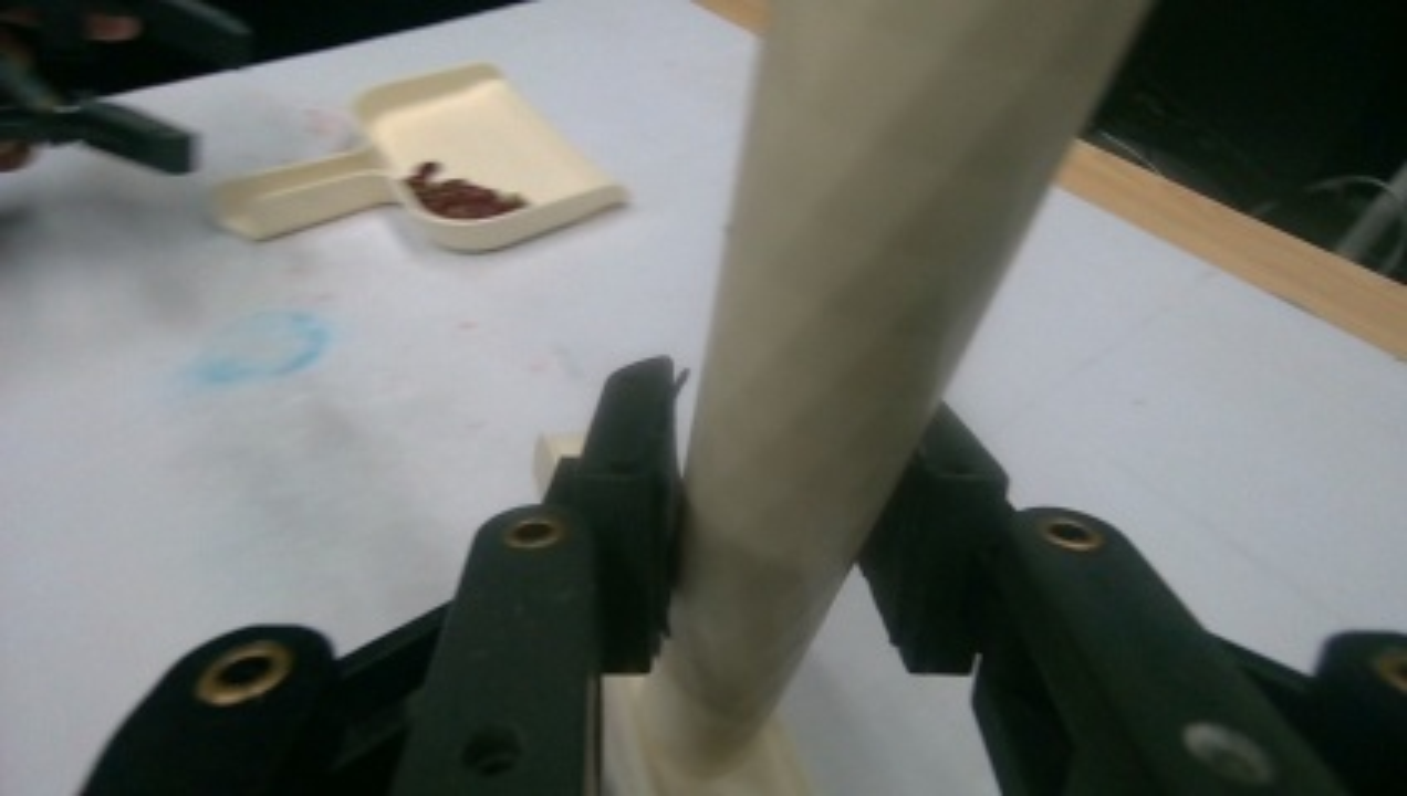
The distance from the camera to the cylinder at (900, 220) is 5 cm.
The span of the handle at (270, 203) along its longest direction is 9 cm.
